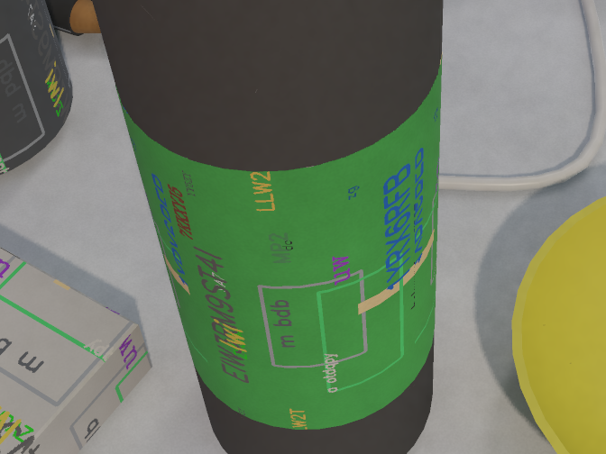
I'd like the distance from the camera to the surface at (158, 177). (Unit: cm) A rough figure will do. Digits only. 26
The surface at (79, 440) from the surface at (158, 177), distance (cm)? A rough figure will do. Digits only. 14
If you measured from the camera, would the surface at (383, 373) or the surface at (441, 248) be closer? surface at (383, 373)
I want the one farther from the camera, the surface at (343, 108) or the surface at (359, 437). surface at (359, 437)
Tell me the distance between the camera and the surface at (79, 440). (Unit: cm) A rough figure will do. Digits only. 36
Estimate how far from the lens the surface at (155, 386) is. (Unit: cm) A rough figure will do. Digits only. 38
